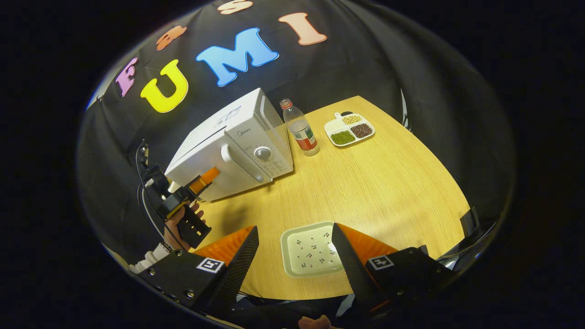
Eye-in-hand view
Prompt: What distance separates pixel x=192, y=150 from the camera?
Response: about 35.7 cm

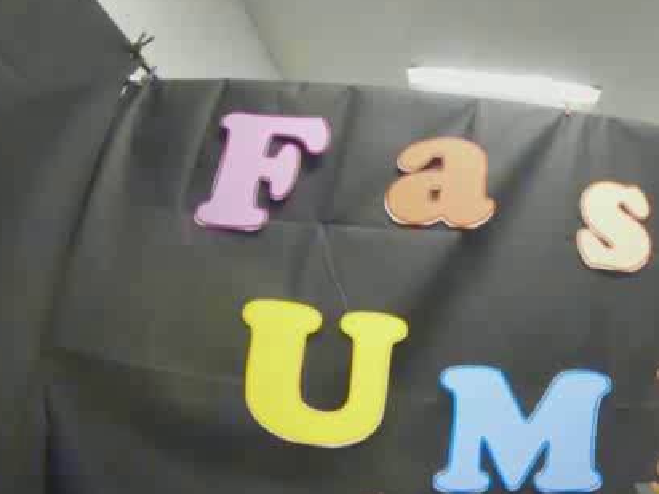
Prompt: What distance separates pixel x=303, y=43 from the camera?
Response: about 348.2 cm

